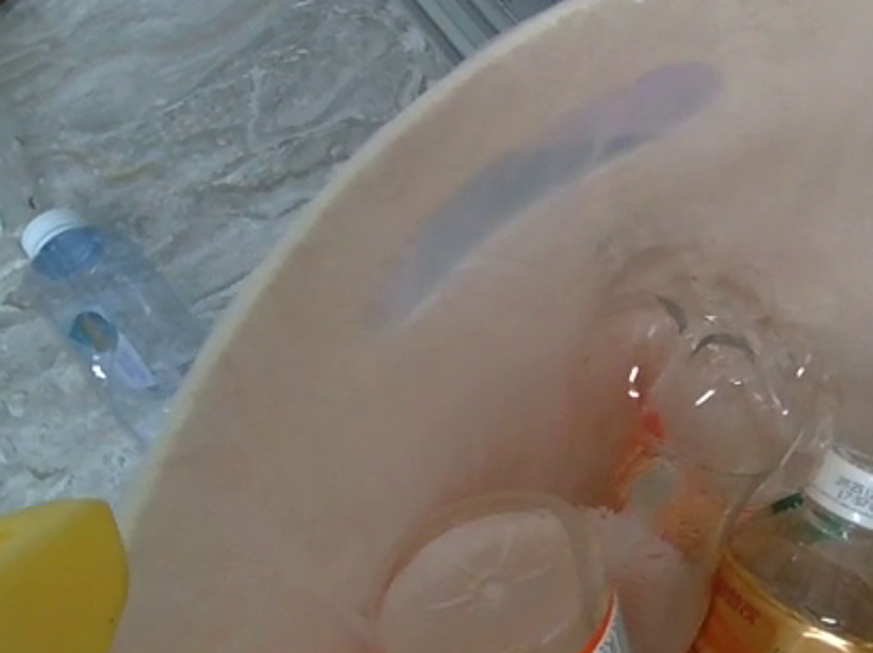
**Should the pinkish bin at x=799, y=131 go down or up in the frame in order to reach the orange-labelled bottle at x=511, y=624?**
down

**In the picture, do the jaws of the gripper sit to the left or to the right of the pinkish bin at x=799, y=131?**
left

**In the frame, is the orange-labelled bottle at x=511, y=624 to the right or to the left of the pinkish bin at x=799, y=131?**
left

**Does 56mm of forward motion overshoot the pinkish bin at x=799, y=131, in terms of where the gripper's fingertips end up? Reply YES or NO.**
NO

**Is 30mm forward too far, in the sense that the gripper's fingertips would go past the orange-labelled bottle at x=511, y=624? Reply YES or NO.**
NO

